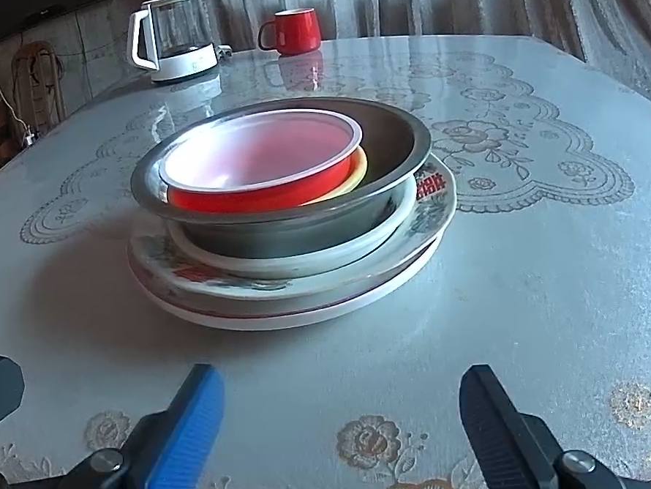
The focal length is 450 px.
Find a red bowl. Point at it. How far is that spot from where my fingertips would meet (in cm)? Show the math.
Where the fingertips would meet: at (344, 374), depth ≈ 12.9 cm
Red bowl: at (303, 190), depth ≈ 20.8 cm
Ahead = object depth − fingertip depth = 20.8 − 12.9 = 7.9 cm
Right of the fingertips ≈ -1.8 cm
Down from the fingertips ≈ -6.4 cm
Straight-line distance = √(ahead² + right² + down²) = √(7.9² + (-1.8)² + (-6.4)²) = 10.3 cm
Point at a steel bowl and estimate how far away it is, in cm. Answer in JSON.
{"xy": [396, 143], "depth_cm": 25.8}
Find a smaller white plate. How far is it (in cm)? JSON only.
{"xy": [328, 259], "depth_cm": 21.6}
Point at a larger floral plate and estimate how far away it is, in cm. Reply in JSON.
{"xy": [153, 252], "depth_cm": 23.3}
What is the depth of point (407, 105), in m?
0.515
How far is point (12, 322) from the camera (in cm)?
25.3
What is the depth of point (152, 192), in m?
0.225
